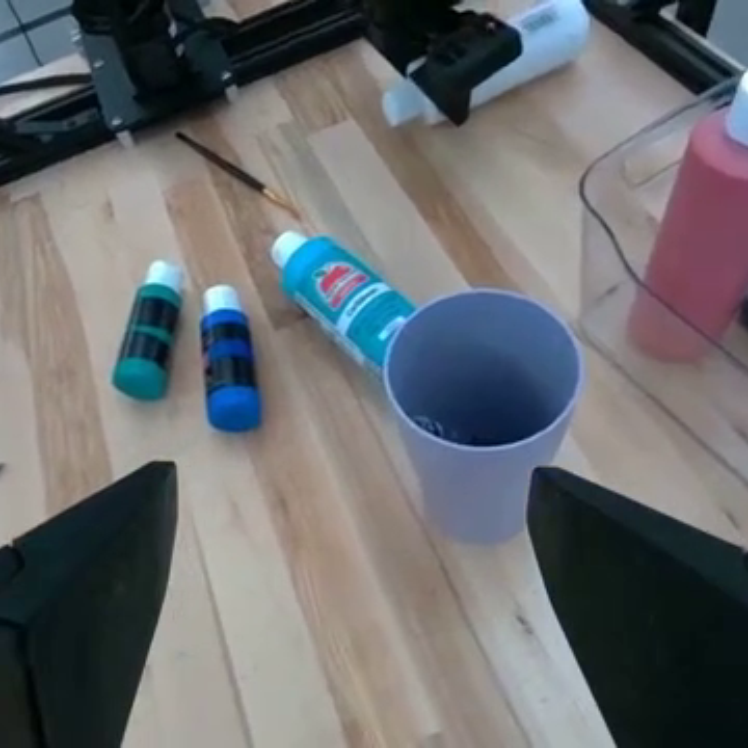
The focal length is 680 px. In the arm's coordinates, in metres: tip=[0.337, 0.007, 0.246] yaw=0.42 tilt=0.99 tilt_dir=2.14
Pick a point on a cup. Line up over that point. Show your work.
Cup: at (483, 364)
Going straight down, the gripper lands at: (432, 725)
Offset right in the picture ≈ 0.044 m
Offset up in the picture ≈ 0.139 m
Picture right, in the arm's axes = (cos(yaw), sin(yaw)) = (cos(0.42), sin(0.42)) = (0.913, 0.408)
Picture up, in the arm's axes = (-sin(yaw), cos(yaw)) = (-0.408, 0.913)
Move = offset right × picture right + offset up × picture up = 0.044 × (0.913, 0.408) + 0.139 × (-0.408, 0.913) = (-0.017, 0.145) m
Goal = tip + move = (0.337, 0.007) + (-0.017, 0.145) = (0.320, 0.152) m
Distance to move = √((-0.017)² + 0.145²) = 0.146 m
Already lined up (within 0.02 m)? 0.146 ≥ 0.02, so no
